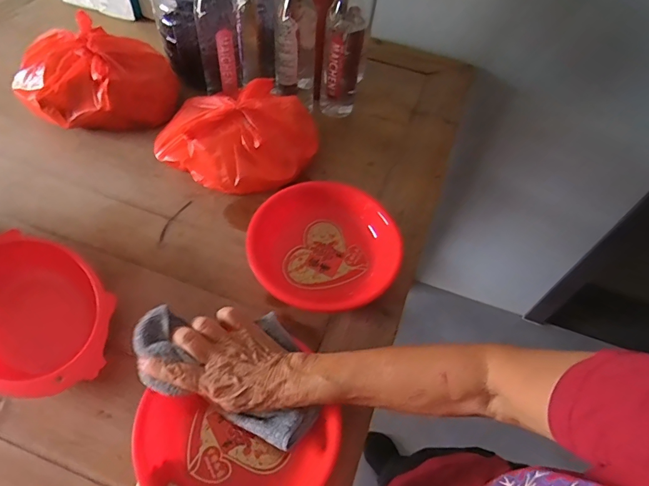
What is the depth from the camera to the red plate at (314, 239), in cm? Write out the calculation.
Edges: (245, 246), (403, 246)
Actual size across the line of sight ≈ 20.2 cm
Size in pixels = 403 − 245 = 158 px
Focal length ≈ 410 px
Depth = focal length × actual size ÷ size in pixels = 410 × 20.2 ÷ 158 = 52.4 cm
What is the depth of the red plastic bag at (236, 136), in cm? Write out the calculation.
Edges: (154, 141), (318, 140)
Actual size across the line of sight ≈ 24.2 cm
Size in pixels = √((318 − 154)² + (141 − 140)²) = 164 px
Depth = focal length × actual size ÷ size in pixels = 410 × 24.2 ÷ 164 = 60.5 cm
